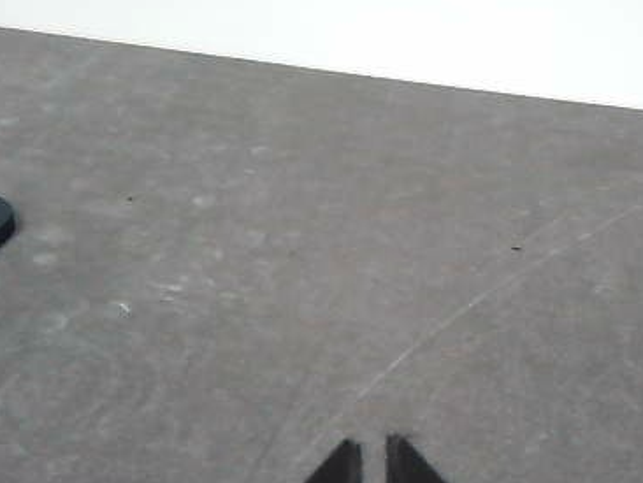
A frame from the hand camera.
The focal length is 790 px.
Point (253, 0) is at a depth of 27.4 inches.
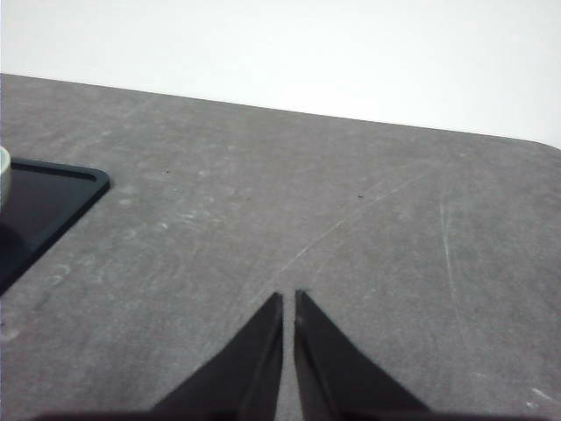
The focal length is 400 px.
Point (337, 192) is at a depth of 18.4 inches.
